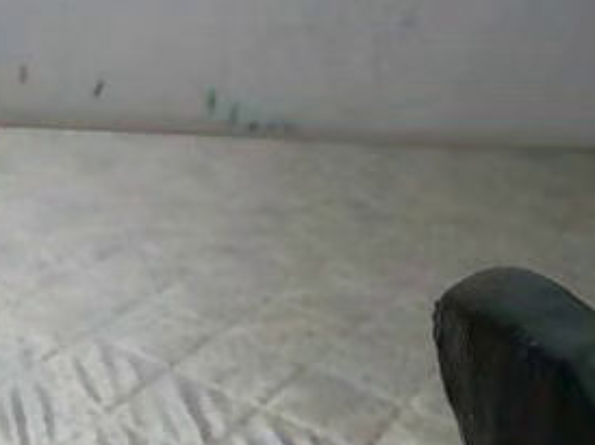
the spot at (x=42, y=311) vs the spot at (x=517, y=246) closest	The spot at (x=42, y=311).
depth reading for the spot at (x=565, y=246)	1247mm.
larger camera distance the spot at (x=40, y=239) or the spot at (x=161, y=409)	The spot at (x=40, y=239).
which nearer the spot at (x=528, y=365) or the spot at (x=572, y=213)	The spot at (x=528, y=365).
distance the spot at (x=42, y=311) to the spot at (x=528, y=365)	820mm.
true distance the spot at (x=161, y=409) to the spot at (x=572, y=213)	813mm.
